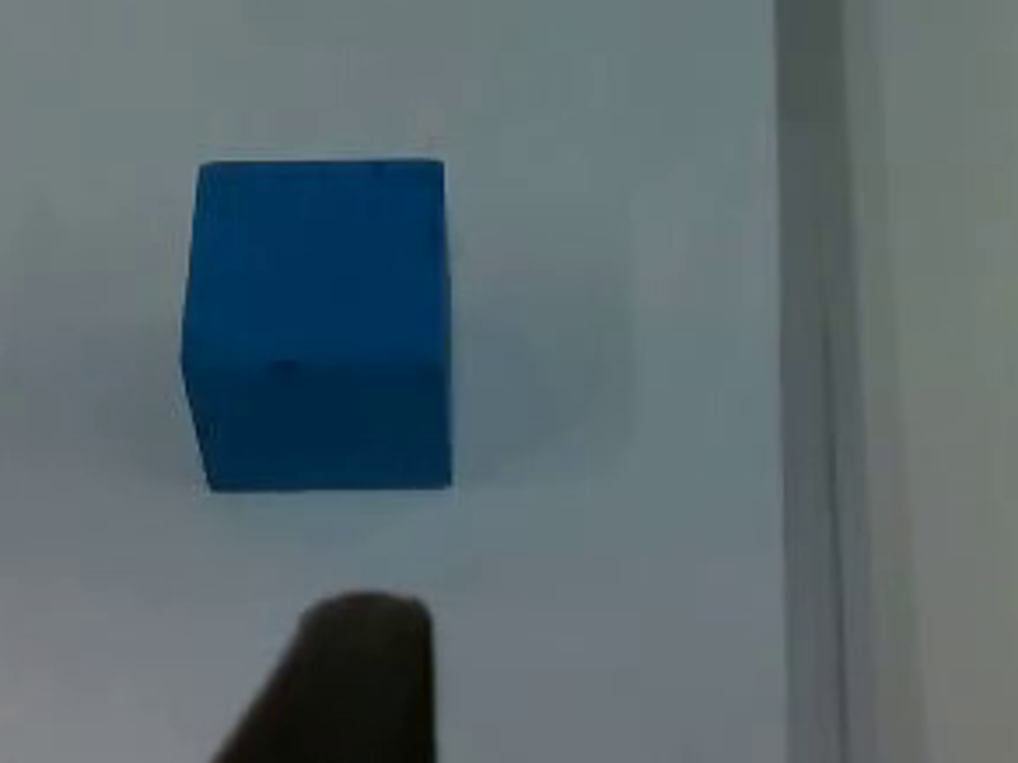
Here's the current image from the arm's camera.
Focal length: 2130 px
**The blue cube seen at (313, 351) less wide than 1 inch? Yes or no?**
no

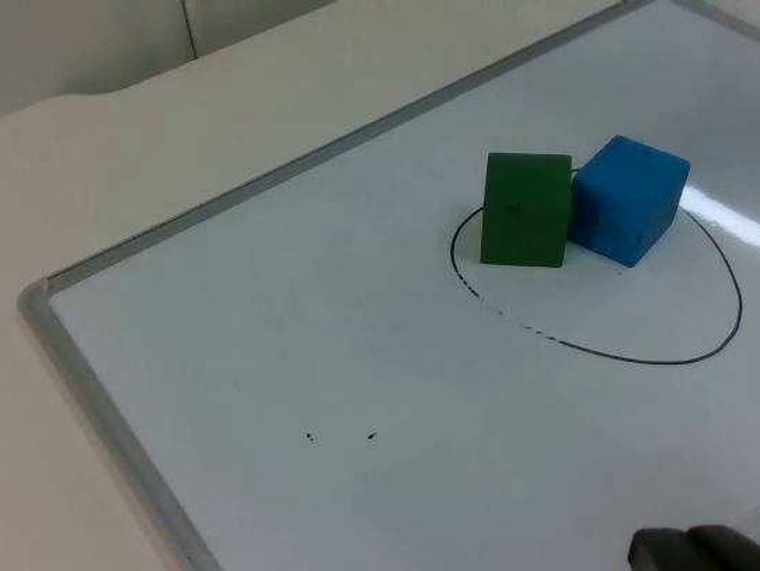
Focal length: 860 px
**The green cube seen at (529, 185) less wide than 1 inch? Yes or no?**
no

